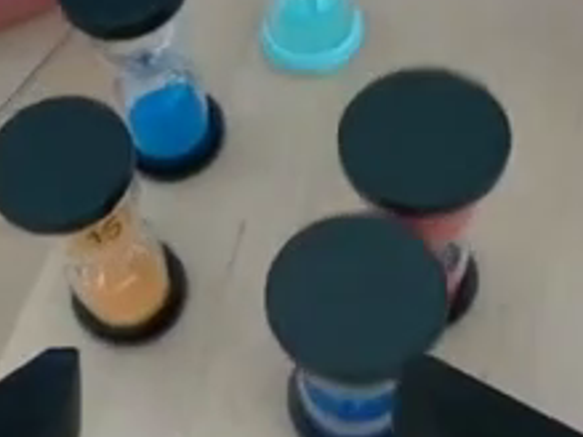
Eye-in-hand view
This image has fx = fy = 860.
- the timers at (358, 321) camera depth: 0.223 m
- lens-to-spot at (97, 222) distance: 0.246 m
- camera range to the spot at (19, 318): 0.335 m
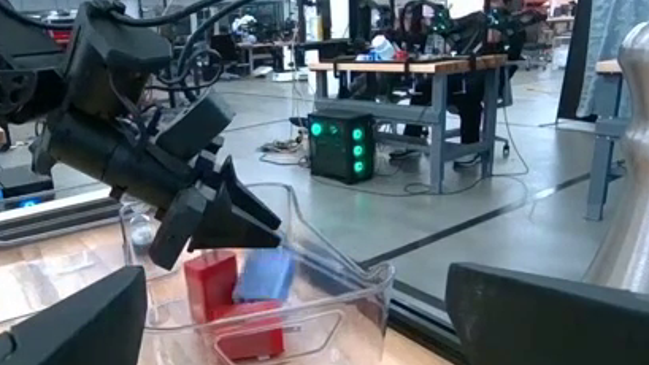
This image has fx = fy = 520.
- the red block at (211, 291) camera depth: 0.455 m
- lens-to-spot at (18, 307) distance: 0.492 m
- camera range to the spot at (514, 219): 2.983 m
